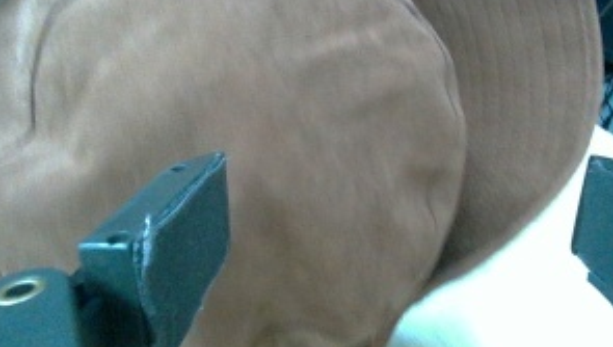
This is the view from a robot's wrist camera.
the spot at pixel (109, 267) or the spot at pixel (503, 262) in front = spot at pixel (109, 267)
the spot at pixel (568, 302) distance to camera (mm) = 305
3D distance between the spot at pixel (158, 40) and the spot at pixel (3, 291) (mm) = 104
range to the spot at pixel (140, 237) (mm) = 69
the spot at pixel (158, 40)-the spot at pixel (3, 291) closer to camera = spot at pixel (3, 291)
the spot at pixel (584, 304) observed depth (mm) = 302
